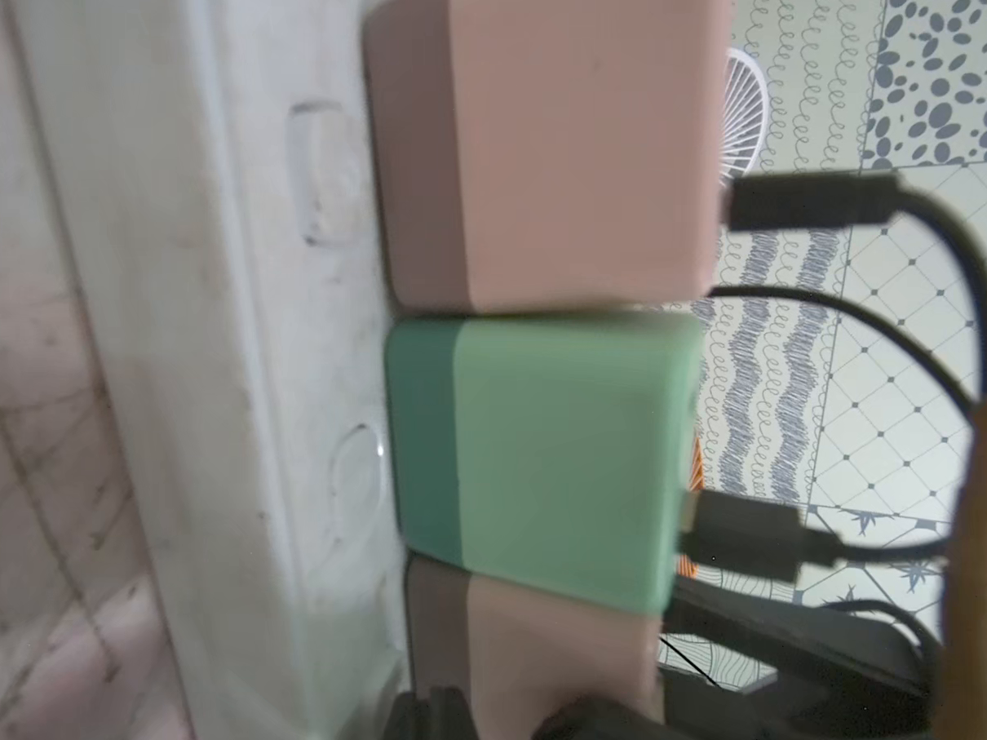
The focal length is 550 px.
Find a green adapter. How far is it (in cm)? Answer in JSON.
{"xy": [538, 409], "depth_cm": 8.2}
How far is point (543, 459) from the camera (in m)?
0.084
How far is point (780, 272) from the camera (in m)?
0.641
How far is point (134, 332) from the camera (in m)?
0.067
